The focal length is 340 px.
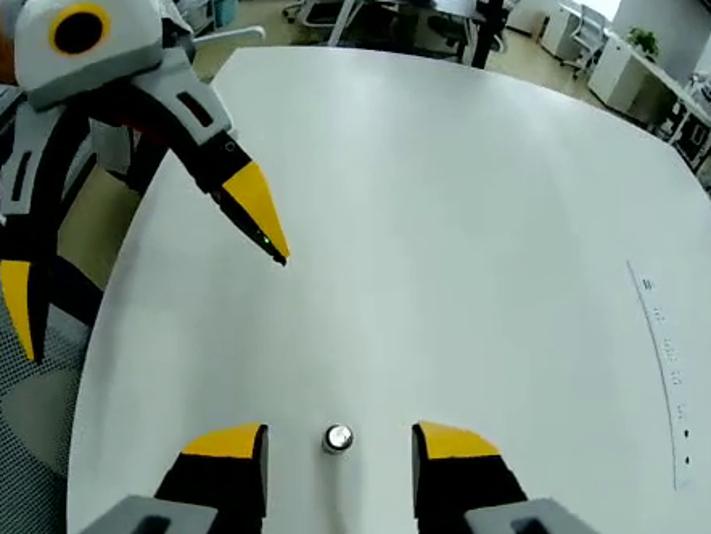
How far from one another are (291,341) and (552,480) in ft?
0.769

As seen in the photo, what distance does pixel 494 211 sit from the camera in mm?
336

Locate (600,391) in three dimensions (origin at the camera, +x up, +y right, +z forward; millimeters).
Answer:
(-112, 225, 235)

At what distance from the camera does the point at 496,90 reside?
50.9 centimetres

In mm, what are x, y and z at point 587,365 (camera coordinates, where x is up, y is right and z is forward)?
(-89, 213, 248)

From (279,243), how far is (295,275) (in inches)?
4.61

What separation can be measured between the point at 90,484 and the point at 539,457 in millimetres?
341

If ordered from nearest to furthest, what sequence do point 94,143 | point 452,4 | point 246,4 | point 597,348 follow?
1. point 597,348
2. point 452,4
3. point 94,143
4. point 246,4

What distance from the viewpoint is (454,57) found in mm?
2081

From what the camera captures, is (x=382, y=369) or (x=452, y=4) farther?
(x=452, y=4)

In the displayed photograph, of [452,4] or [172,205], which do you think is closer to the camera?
[172,205]

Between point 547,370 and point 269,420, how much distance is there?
0.734 ft

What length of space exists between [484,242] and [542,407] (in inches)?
6.40

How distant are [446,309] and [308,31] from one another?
9.997 ft

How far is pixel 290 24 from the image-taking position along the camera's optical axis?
2530 mm

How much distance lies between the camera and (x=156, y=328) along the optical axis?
23.1cm

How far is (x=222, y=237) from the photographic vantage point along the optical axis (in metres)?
0.284

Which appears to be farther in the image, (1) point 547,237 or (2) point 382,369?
(1) point 547,237

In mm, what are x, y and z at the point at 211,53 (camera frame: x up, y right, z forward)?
(1602, -1058, 2009)

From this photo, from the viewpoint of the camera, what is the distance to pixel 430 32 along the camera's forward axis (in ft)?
6.704

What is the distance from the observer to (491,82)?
0.527 metres

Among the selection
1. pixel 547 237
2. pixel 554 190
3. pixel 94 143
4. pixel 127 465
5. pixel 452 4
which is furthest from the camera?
pixel 94 143

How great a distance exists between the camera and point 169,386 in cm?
20.9
